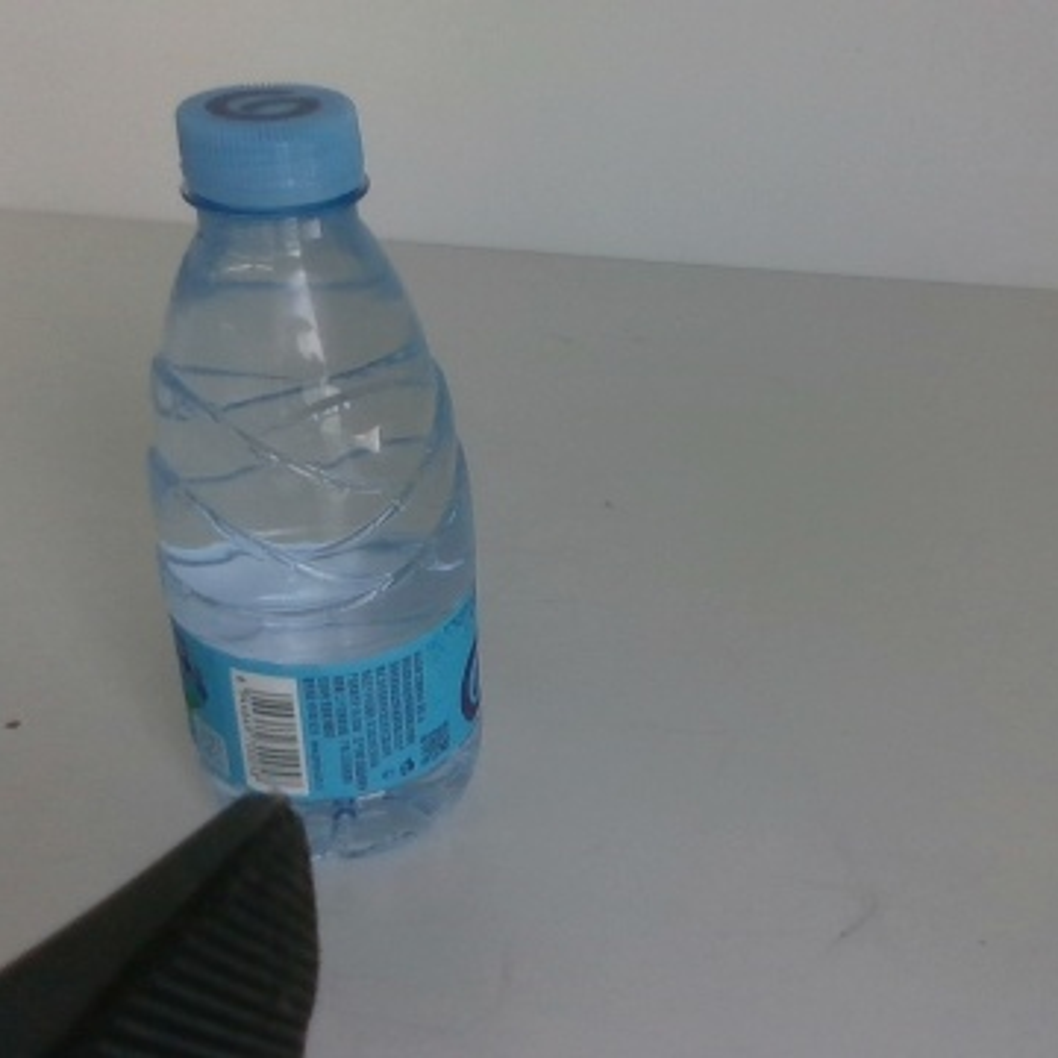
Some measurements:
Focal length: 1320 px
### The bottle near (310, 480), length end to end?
around 0.162 m

